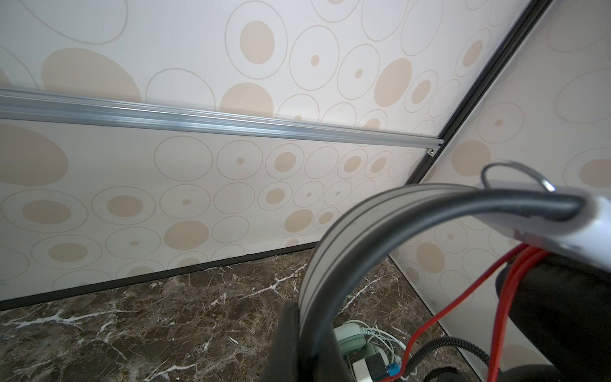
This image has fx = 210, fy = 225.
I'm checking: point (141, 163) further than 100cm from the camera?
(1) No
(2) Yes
1
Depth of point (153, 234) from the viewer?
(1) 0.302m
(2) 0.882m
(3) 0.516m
3
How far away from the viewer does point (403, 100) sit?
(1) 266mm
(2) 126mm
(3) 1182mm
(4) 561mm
4
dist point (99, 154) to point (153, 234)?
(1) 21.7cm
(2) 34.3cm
1
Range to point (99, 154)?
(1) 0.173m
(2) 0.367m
2
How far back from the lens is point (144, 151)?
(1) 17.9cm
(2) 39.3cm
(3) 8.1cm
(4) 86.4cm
2
